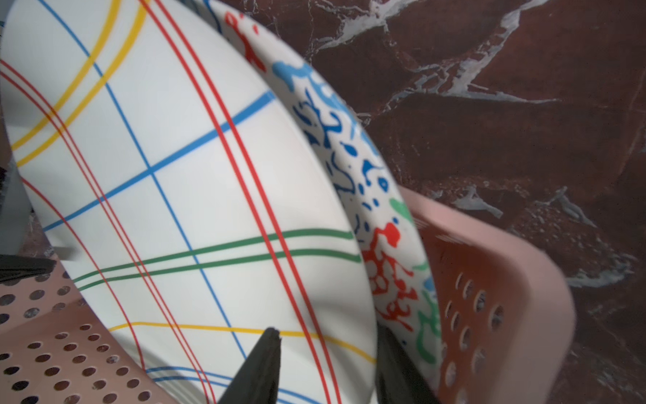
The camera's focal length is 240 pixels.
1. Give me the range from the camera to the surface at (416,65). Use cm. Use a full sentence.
The camera's distance to the surface at (416,65) comes out to 16.2 centimetres.
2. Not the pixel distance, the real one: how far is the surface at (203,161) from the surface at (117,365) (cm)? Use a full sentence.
The distance separating the surface at (203,161) and the surface at (117,365) is roughly 21.5 centimetres.
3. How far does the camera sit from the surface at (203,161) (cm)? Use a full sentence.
The camera sees the surface at (203,161) at a depth of 9.3 centimetres.
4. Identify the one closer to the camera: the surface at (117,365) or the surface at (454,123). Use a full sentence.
Between the surface at (117,365) and the surface at (454,123), the one more in the foreground is the surface at (454,123).
